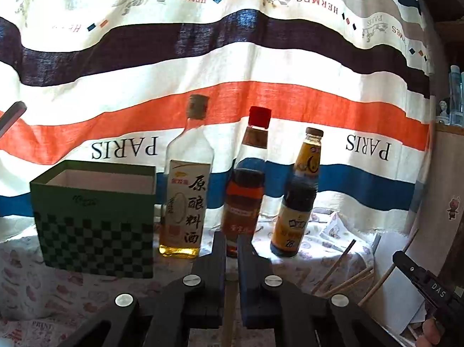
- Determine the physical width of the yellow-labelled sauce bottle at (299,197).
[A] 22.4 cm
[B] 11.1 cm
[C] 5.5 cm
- C
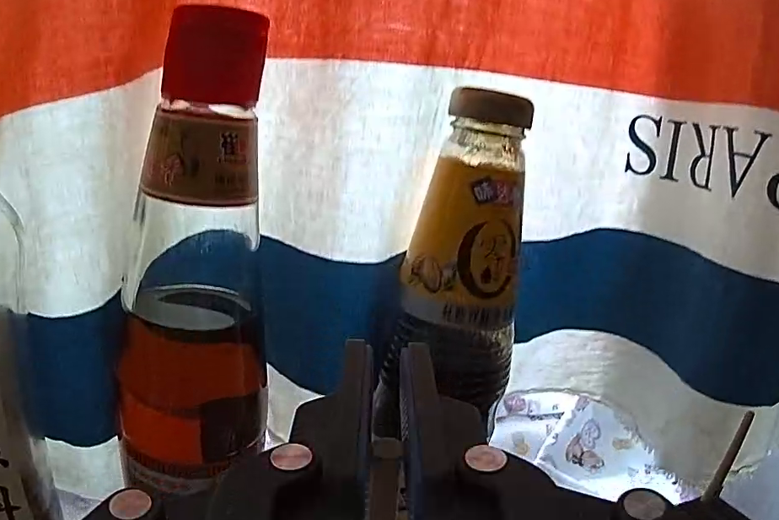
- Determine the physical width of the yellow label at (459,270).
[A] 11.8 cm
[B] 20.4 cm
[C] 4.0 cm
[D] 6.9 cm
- C
